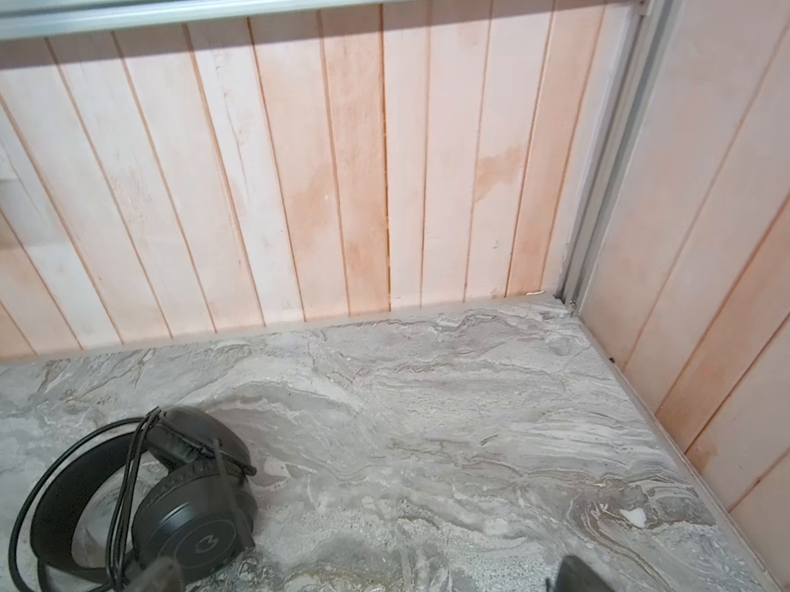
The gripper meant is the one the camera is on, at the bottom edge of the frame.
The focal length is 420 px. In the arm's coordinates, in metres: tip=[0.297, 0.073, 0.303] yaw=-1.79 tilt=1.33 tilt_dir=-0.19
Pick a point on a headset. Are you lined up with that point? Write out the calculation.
Headset: pixel (196, 513)
Spot straight below the gripper: below the picture
Offset right in the picture ≈ -0.149 m
Offset up in the picture ≈ 0.131 m
Picture right, in the arm's axes = (cos(yaw), sin(yaw)) = (cos(-1.79), sin(-1.79)) = (-0.217, -0.976)
Picture up, in the arm's axes = (-sin(yaw), cos(yaw)) = (0.976, -0.217)
Move = offset right × picture right + offset up × picture up = -0.149 × (-0.217, -0.976) + 0.131 × (0.976, -0.217) = (0.160, 0.117) m
Target = tip + move = (0.297, 0.073) + (0.160, 0.117) = (0.457, 0.190) m
Distance to move = √(0.160² + 0.117²) = 0.198 m
Lined up (within 0.02 m)? 0.198 ≥ 0.02, so no
